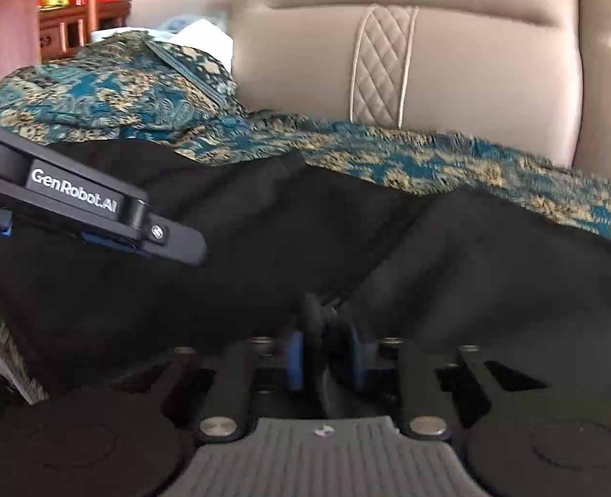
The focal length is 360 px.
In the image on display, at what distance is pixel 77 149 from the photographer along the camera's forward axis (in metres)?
0.347

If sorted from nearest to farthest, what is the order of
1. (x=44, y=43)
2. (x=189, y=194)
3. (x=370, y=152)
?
(x=189, y=194), (x=370, y=152), (x=44, y=43)

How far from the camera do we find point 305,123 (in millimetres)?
574

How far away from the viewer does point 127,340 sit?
0.550 ft

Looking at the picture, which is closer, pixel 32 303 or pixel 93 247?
pixel 32 303

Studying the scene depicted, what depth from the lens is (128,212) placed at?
0.415ft

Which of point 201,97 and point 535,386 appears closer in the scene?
point 535,386

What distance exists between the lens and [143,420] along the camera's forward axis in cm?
5.7

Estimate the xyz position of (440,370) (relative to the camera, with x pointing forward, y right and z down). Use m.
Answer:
(0.079, 0.032, 0.030)

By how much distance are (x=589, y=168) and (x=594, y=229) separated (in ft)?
0.945

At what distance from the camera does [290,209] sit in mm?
255

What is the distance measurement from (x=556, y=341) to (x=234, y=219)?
21.0 centimetres

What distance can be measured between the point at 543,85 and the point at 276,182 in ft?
1.490

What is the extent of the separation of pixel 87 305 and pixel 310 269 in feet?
0.449

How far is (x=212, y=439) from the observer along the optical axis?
0.179ft

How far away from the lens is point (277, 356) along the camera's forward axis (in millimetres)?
93

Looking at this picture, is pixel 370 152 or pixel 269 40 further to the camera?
pixel 269 40

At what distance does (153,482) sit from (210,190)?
0.256 m

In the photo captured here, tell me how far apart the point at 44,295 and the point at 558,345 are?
0.299 metres

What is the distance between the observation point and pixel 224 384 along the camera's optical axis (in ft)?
0.239

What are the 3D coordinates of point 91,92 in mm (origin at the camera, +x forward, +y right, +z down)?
(458, -343, -239)

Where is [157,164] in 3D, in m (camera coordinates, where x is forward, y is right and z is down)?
(0.318, -0.143, -0.078)

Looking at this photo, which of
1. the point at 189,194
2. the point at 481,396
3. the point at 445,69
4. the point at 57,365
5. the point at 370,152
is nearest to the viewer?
the point at 481,396
